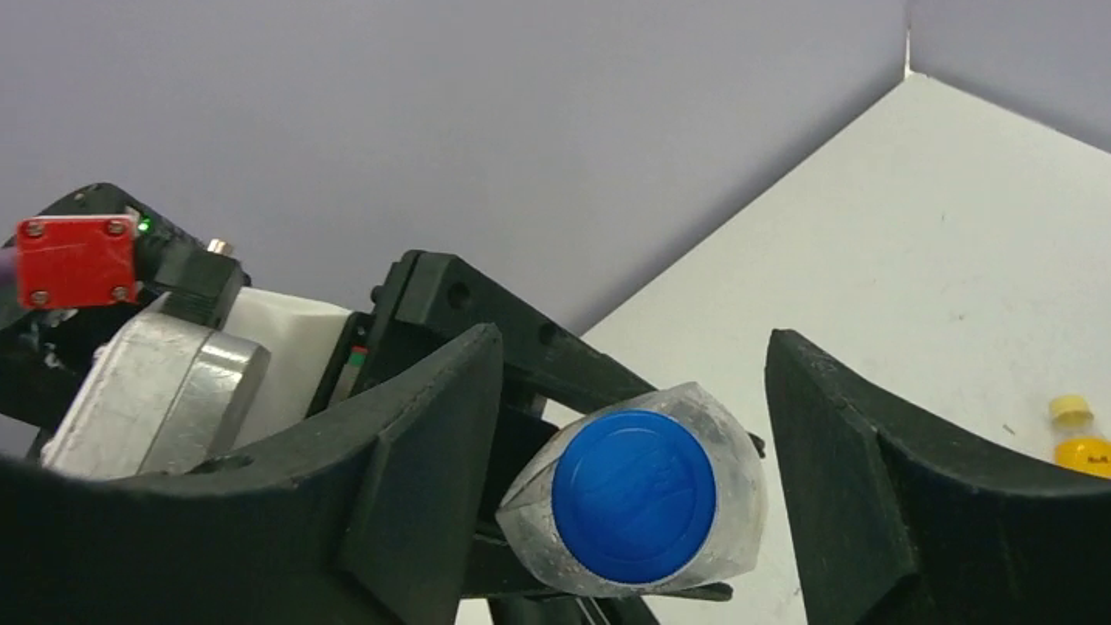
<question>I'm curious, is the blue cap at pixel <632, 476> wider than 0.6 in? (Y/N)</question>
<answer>Y.</answer>
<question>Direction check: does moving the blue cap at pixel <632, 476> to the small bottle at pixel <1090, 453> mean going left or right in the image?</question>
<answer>right</answer>
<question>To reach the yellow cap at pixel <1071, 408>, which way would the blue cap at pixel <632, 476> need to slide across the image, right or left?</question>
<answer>right</answer>
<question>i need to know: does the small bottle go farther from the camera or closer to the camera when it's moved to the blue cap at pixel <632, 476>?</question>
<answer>closer</answer>
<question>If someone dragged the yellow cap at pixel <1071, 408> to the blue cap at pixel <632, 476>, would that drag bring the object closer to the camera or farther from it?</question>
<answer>closer</answer>
